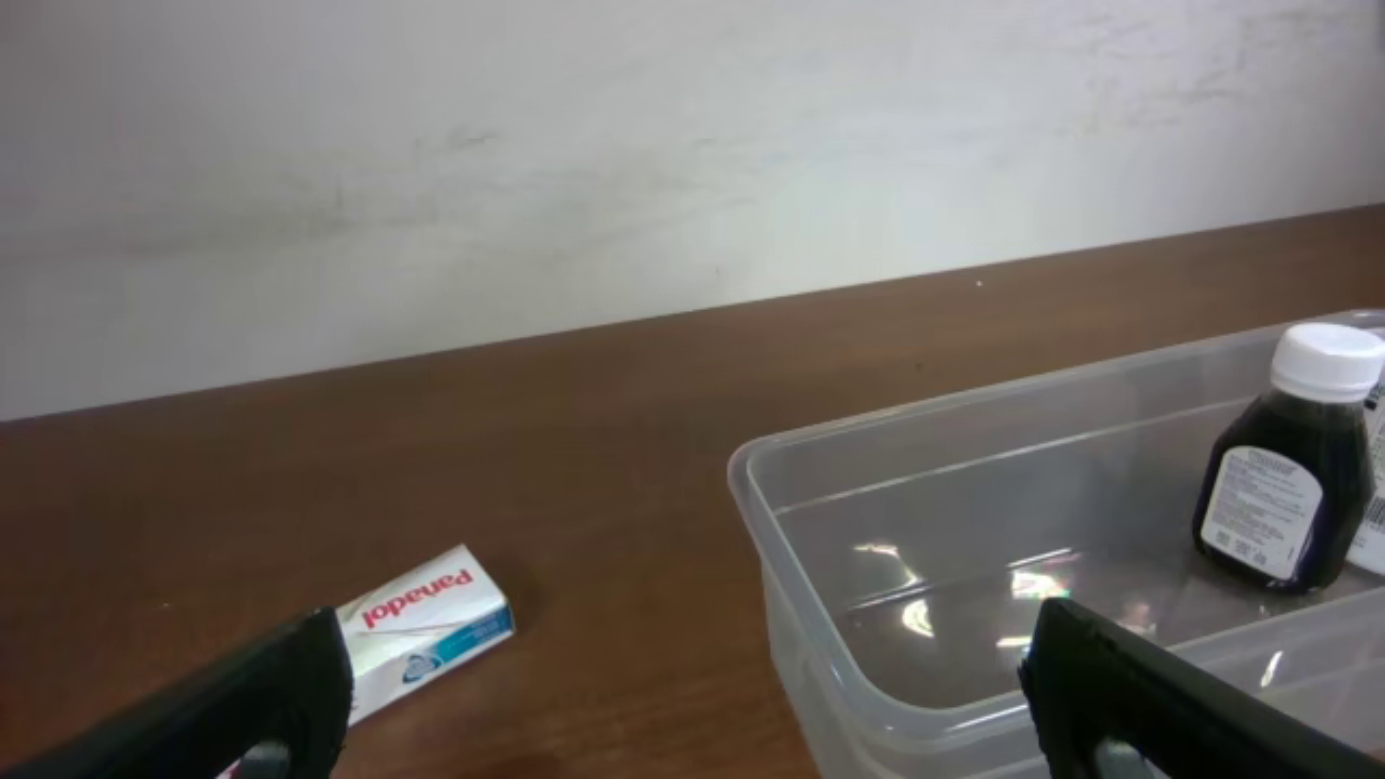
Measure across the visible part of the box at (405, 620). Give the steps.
Real size ≈ 4.6 cm
Endpoints: (386, 585), (436, 676)
Size in the image = sqrt((436 - 386)^2 + (676 - 585)^2) = 104 px
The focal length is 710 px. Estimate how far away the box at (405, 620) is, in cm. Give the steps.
Distance from the camera = focal length * real size / size in the image = 710 * 4.6 / 104 = 31.4 cm
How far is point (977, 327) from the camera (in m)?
0.555
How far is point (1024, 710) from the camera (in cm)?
16.3
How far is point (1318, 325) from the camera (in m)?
0.271
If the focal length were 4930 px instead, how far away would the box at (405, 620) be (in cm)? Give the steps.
Distance from the camera = focal length * real size / size in the image = 4930 * 4.6 / 104 = 218.1 cm
